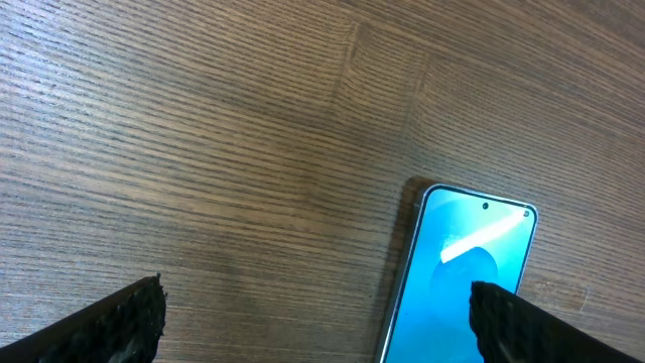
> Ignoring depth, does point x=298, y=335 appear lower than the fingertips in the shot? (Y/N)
Y
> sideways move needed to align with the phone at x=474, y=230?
right by 0.075m
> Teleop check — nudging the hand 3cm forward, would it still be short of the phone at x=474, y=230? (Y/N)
Y
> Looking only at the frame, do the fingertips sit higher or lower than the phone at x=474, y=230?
lower
